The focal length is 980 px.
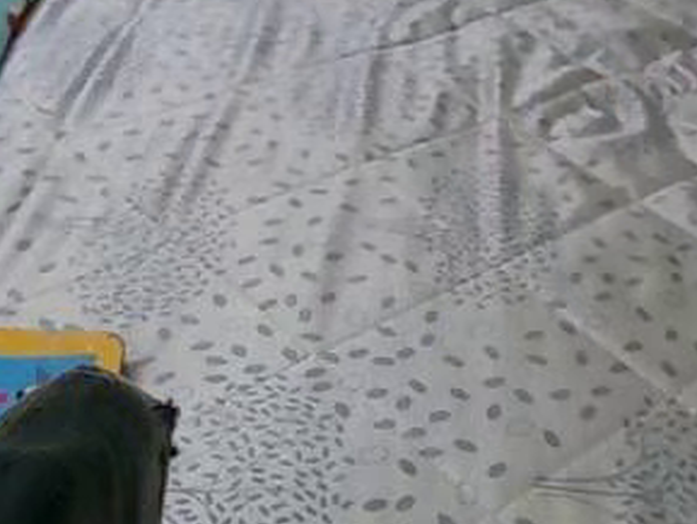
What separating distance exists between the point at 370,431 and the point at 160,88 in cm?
25.5

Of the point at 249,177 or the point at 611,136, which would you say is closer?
the point at 249,177

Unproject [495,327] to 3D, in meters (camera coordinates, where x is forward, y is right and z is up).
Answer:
(0.391, 0.058, -0.026)

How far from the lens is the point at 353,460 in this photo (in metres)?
0.332

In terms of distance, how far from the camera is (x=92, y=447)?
0.080 m

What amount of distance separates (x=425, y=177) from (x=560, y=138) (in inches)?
3.36

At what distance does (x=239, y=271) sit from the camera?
0.410m

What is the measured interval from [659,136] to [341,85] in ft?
0.555

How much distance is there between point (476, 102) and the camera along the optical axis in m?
0.535

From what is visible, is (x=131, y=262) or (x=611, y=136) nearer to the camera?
(x=131, y=262)

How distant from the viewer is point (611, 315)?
40.2 cm

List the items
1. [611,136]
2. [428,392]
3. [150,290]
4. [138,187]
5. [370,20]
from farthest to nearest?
[370,20] → [611,136] → [138,187] → [150,290] → [428,392]

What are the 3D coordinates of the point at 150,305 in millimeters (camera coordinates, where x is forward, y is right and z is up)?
(393, -77, -18)

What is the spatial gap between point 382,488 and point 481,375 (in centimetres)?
6.8

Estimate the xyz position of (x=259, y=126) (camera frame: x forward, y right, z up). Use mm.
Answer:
(500, -43, 65)

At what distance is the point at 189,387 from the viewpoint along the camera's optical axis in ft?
1.175

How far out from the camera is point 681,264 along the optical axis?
0.433 metres

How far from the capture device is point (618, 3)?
654 mm

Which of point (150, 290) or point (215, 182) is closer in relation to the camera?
point (150, 290)

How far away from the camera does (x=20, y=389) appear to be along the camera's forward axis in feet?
1.122

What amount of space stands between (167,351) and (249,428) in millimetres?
51

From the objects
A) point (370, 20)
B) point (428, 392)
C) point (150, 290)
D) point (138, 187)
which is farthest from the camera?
point (370, 20)

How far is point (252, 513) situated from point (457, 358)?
0.105 meters
